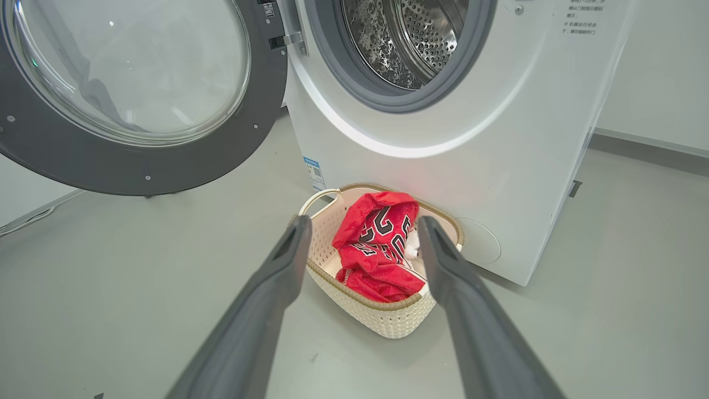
> Of the two, the red clothes at column 379, row 250 and the cream basket at column 388, row 321, which is closest to the camera? Answer in a sentence.
In the depth comparison of the red clothes at column 379, row 250 and the cream basket at column 388, row 321, the closer one is the cream basket.
> Has the white washing machine at column 498, row 138 got more than 80 centimetres of space between it and the camera? Return a boolean.
False
> Could you estimate how far the surface at column 196, row 277 is from the camera, in cm? Answer in a sentence.
The distance between the lens and the surface at column 196, row 277 is 66.0 centimetres.
> In three-dimensional space, how far apart are the red clothes at column 379, row 250 and the surface at column 85, row 275, in cm? Answer in a sentence.
A straight line from the red clothes at column 379, row 250 to the surface at column 85, row 275 would be 80.2 centimetres long.
> depth of the blue label at column 315, row 172
Give it in cm. Answer in a sentence.
Along the camera's viewing axis, the blue label at column 315, row 172 is 68.7 centimetres out.
